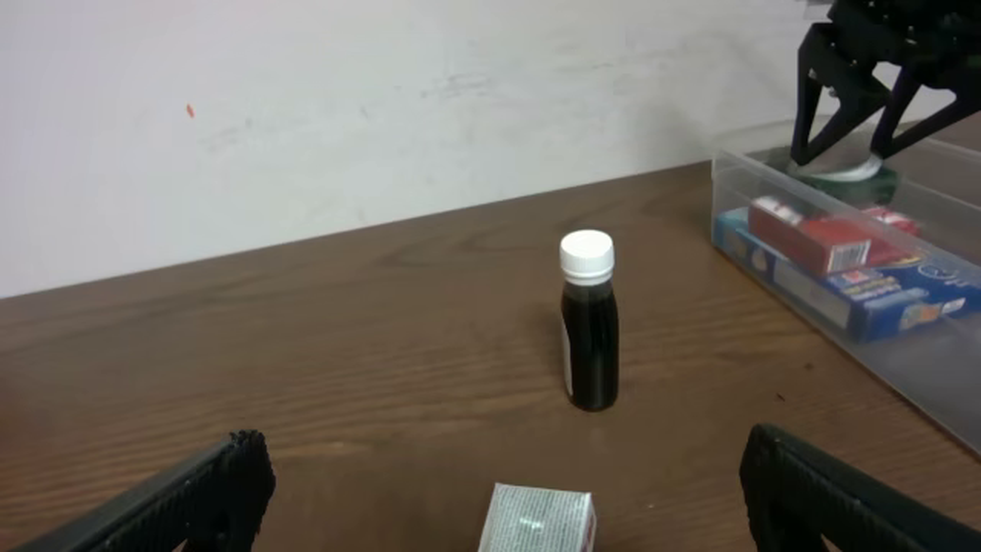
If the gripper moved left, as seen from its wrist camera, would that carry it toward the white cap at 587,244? no
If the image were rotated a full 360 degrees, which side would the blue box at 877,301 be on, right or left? right
